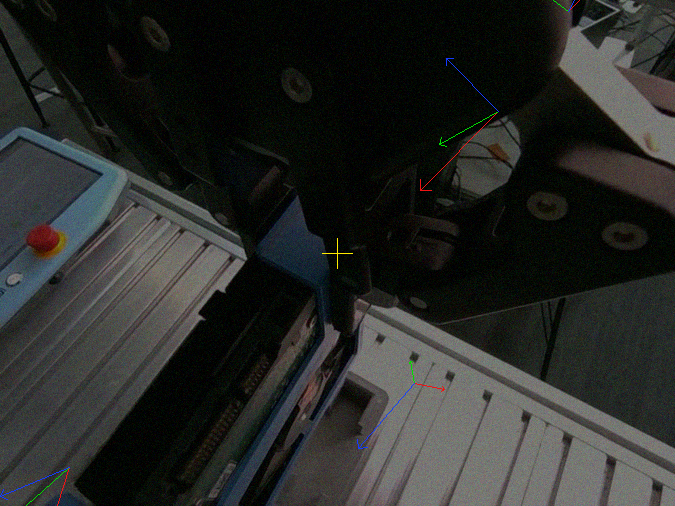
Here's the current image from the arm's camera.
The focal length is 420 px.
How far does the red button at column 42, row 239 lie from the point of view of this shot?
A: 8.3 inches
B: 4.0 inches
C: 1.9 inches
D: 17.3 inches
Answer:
D
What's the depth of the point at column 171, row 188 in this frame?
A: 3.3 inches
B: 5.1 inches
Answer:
B
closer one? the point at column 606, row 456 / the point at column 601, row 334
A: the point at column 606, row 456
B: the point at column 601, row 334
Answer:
A
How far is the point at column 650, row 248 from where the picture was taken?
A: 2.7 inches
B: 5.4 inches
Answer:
A
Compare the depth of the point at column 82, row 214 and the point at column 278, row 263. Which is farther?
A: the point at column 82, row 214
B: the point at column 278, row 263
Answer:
A
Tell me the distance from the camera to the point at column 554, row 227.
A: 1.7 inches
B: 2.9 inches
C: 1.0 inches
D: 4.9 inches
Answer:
B
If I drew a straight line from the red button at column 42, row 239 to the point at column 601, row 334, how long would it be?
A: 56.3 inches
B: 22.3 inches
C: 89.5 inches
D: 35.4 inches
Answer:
A
